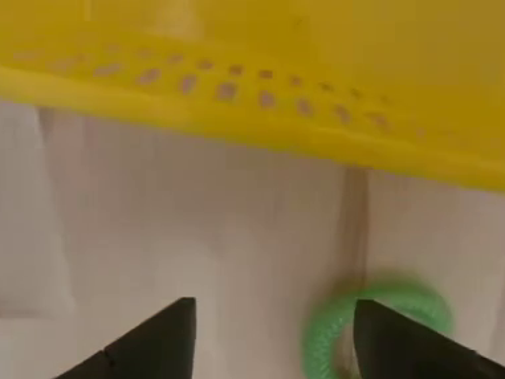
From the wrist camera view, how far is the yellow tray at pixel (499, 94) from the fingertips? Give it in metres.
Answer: 0.082 meters
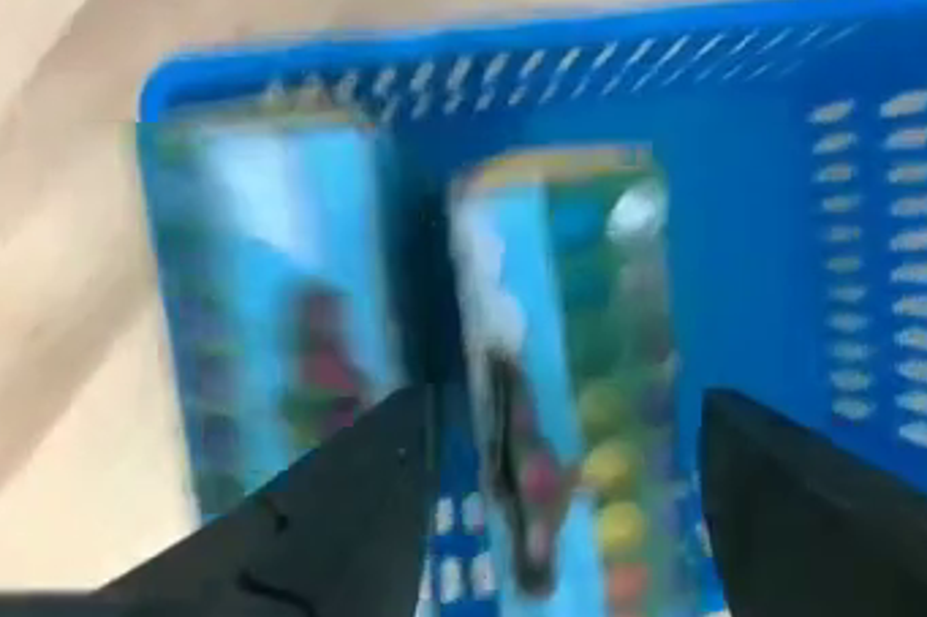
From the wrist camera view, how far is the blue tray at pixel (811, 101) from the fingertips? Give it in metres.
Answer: 0.133 meters
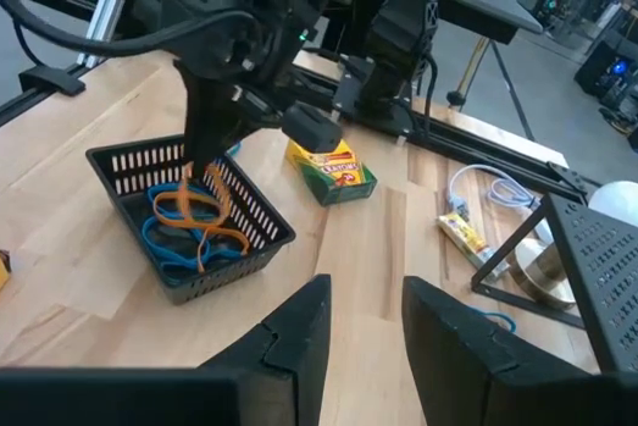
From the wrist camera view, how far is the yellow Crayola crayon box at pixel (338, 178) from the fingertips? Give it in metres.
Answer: 0.350 meters
